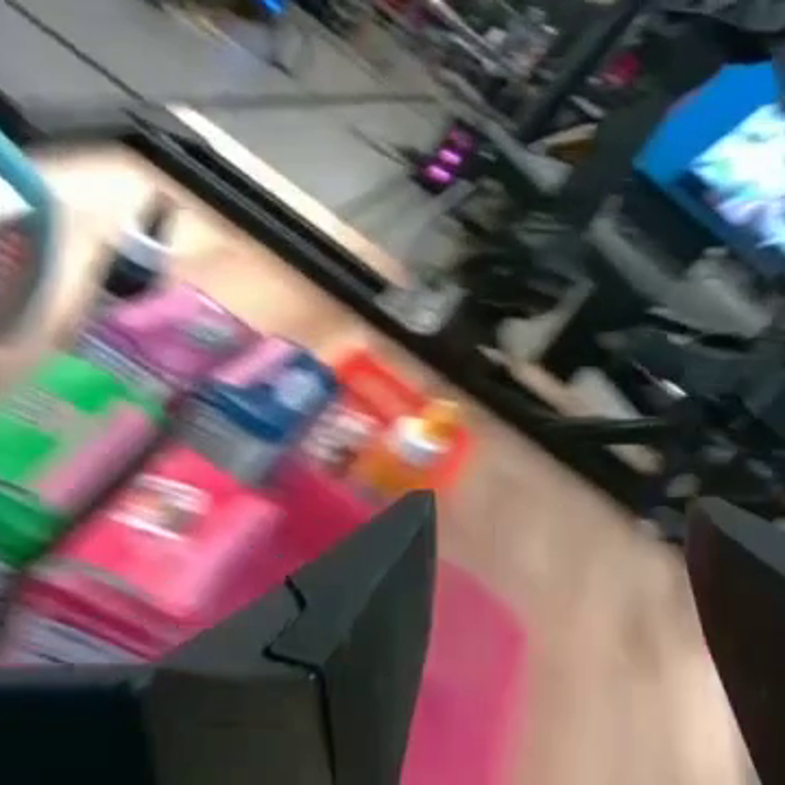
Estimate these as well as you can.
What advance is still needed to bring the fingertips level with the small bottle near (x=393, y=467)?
264 millimeters

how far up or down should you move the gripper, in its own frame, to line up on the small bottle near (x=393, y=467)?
116 millimeters down

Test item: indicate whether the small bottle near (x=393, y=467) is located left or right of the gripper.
Left

